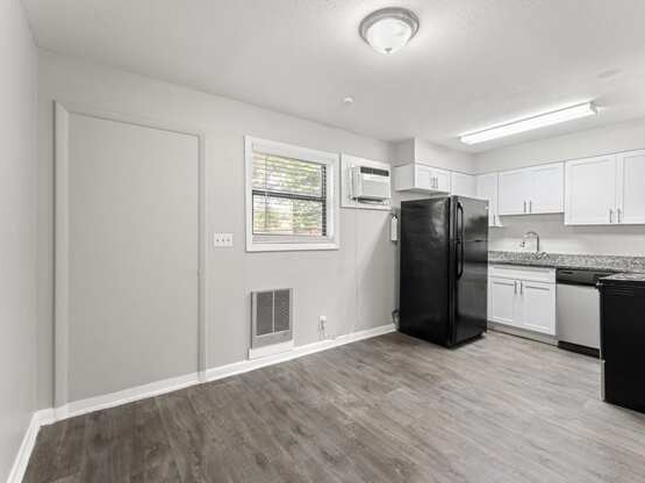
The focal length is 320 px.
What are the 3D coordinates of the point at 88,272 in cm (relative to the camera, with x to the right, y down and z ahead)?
(-167, 22, 241)

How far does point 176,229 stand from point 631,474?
335 cm

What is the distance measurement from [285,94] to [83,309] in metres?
2.33

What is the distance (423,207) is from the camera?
12.7ft

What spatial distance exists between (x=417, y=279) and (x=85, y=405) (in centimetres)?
335

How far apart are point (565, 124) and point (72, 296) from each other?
4961mm

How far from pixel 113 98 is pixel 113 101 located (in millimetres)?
26

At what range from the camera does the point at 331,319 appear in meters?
3.68

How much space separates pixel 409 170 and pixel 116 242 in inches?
128

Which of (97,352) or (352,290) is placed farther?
(352,290)

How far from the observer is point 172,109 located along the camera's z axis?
2748mm

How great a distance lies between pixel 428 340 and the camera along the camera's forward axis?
3790 mm

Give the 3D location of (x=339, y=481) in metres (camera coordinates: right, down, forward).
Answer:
(0.10, 1.24, 1.65)

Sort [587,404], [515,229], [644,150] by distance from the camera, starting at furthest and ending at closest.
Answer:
[515,229] > [644,150] > [587,404]

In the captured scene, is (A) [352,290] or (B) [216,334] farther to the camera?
(A) [352,290]

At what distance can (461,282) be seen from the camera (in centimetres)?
359

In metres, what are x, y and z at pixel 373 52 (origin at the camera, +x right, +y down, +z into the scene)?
(0.36, -1.32, 2.20)

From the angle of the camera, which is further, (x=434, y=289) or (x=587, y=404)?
(x=434, y=289)

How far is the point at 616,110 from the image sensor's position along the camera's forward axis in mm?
3022

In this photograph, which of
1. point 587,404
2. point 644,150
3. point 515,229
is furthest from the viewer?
point 515,229

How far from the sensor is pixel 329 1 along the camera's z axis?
1.74 metres

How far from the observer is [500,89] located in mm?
2674

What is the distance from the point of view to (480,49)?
2102mm
